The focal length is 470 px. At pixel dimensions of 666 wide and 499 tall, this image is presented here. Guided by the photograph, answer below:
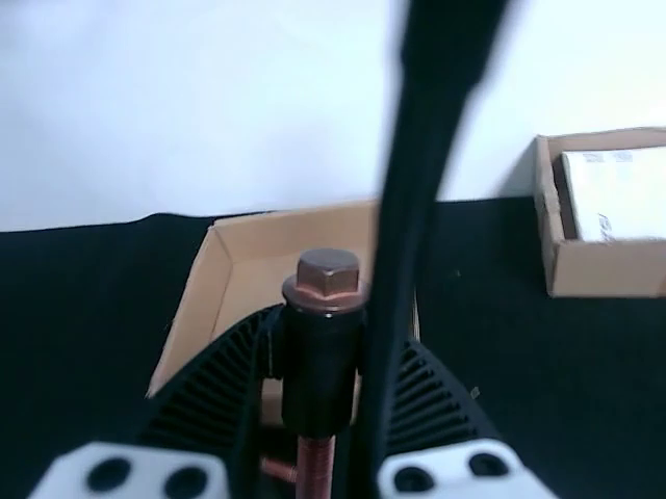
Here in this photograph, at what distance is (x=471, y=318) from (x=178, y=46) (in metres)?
0.28

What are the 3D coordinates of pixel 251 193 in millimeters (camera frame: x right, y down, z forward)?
(-68, -43, 419)

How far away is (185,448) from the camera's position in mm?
81

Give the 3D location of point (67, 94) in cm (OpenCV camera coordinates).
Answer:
(-20.4, -11.6, 37.1)

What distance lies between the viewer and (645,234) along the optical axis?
0.931 feet

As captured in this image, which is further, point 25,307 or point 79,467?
point 25,307

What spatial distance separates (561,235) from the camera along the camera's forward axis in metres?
0.30

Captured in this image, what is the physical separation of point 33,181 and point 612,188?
0.48 metres

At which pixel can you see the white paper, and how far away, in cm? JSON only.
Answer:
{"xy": [615, 192], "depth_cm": 31.0}

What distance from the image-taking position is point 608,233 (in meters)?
0.29

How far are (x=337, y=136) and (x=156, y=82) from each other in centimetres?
14.1

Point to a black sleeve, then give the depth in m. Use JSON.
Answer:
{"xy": [317, 364], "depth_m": 0.113}

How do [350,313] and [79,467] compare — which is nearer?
[79,467]

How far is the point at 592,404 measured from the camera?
0.26 m

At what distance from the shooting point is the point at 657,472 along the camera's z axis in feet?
0.75

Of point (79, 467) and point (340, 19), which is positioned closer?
point (79, 467)

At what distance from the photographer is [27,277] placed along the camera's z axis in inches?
18.44

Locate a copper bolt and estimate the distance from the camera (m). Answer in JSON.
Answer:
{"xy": [329, 279], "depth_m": 0.107}

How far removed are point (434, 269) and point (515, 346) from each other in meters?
0.09

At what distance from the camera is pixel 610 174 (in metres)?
0.32
